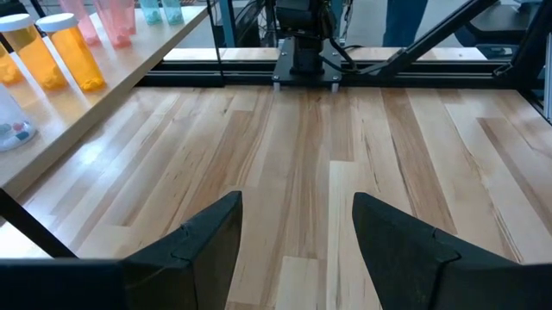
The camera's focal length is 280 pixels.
Input: If the robot's leftward approach in the camera view was meant to end in line with the pink bottle near (x=116, y=21), which error did it make, stopped short or overshot?
Output: stopped short
Input: If the gripper pulled the pink bottle near (x=116, y=21) sideways toward itself, which way would the pink bottle near (x=116, y=21) slide, left or right, from the camera's view?
Output: right
